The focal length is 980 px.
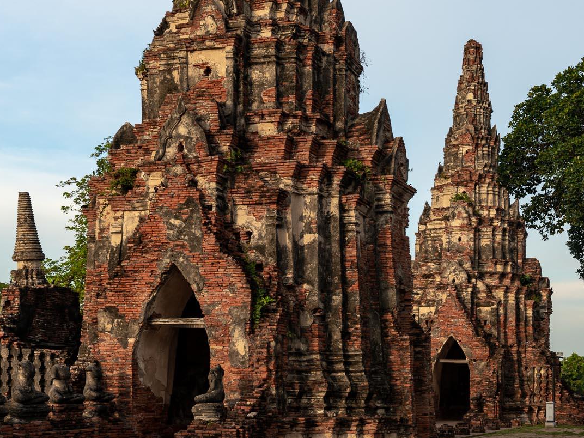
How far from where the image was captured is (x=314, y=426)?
1870 centimetres

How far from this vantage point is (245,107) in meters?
21.1

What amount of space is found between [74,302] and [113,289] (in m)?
8.68

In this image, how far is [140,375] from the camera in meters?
19.4

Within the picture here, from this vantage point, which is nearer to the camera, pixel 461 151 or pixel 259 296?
pixel 259 296

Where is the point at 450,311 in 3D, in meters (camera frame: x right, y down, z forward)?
(6.19, 3.60, 37.91)

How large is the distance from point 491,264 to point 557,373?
16.7ft

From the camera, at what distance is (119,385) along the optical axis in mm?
19257

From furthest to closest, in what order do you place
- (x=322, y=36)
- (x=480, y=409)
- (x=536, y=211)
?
(x=480, y=409) > (x=536, y=211) > (x=322, y=36)

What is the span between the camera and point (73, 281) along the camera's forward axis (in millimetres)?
31837

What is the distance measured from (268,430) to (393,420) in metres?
3.37

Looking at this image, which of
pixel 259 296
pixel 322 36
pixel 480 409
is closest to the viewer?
pixel 259 296

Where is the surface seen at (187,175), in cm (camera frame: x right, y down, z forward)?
(-200, -84, 1909)

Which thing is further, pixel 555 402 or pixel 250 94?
pixel 555 402

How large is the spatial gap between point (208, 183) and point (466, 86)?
992 inches

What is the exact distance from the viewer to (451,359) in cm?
3819

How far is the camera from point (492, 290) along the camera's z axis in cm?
3914

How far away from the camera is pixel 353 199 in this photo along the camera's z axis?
20.5m

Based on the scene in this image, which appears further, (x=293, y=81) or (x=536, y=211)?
(x=536, y=211)

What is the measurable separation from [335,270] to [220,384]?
3.59 metres

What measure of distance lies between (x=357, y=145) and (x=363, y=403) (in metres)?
5.81

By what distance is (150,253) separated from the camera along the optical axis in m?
19.1

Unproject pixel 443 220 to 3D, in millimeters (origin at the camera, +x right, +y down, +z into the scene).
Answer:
(6348, 84, 40792)
